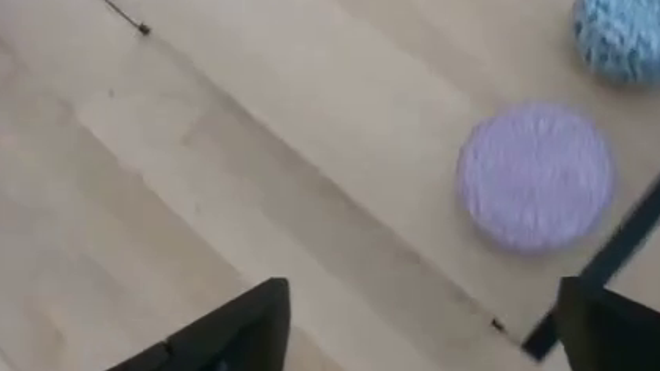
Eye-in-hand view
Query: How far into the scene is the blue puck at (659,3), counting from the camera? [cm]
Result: 20.4
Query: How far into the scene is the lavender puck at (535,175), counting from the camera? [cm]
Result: 19.9
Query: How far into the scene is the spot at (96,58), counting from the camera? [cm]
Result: 49.7
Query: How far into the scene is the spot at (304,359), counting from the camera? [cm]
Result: 38.8
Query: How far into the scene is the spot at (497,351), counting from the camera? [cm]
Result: 35.7
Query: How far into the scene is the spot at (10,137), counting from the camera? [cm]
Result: 49.8
